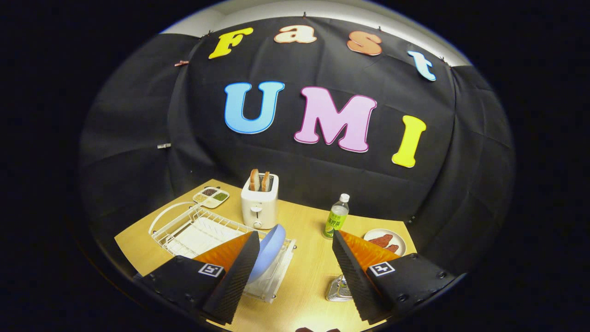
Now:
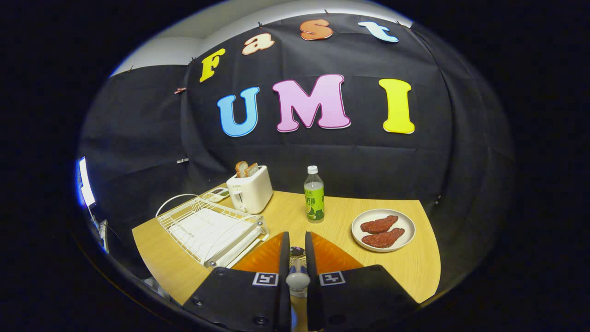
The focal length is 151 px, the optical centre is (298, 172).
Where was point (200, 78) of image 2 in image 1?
[210, 54]
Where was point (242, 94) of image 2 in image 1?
[261, 86]
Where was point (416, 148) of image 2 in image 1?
[409, 180]
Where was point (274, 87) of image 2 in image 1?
[302, 91]
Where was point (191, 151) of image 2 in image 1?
[175, 135]
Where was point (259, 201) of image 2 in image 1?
[275, 217]
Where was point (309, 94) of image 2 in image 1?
[339, 110]
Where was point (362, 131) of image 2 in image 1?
[373, 158]
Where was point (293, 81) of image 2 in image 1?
[326, 92]
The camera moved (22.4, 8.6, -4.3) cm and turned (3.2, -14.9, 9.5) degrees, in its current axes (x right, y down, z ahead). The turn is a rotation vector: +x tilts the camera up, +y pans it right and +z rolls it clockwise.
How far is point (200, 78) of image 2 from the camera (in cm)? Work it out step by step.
Same point in image 1: (210, 54)
Lens distortion: too large to triangulate
Estimated depth ≈ 73.7 cm
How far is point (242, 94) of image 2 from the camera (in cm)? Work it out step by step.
Same point in image 1: (261, 86)
Lens distortion: too large to triangulate
Estimated depth ≈ 68.8 cm
